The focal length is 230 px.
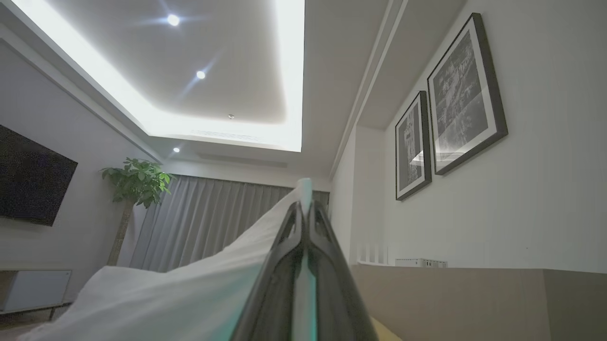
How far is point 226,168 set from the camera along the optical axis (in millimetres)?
4208

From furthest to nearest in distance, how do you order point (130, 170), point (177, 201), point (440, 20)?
point (177, 201) > point (130, 170) > point (440, 20)

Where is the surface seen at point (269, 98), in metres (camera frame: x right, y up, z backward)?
(-0.374, 1.006, -2.555)

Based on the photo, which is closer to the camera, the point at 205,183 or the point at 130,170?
the point at 130,170

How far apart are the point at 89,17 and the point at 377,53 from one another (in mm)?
2369

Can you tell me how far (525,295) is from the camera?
40.5 cm

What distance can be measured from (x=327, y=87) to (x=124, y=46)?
1.953 metres

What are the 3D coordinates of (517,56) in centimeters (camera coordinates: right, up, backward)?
(77.0, 48.3, -80.0)

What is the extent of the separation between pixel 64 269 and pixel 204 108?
224.7cm

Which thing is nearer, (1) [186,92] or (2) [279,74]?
(2) [279,74]

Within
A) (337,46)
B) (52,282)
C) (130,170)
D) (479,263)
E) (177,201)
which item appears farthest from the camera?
(177,201)

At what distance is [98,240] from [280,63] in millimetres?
3212

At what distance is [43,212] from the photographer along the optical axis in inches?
86.86

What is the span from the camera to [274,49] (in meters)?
1.949

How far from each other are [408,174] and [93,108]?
3.552 meters

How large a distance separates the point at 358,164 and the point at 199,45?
1.761 metres

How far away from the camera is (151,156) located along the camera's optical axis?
390.8 centimetres

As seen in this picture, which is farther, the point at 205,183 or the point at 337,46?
the point at 205,183

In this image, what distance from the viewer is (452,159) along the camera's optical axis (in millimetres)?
1076

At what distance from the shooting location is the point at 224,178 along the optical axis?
4.146 meters

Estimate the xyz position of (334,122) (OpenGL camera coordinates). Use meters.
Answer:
(0.355, 0.777, -2.686)

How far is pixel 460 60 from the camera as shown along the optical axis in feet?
3.559

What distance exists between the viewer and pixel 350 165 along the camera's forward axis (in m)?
2.372
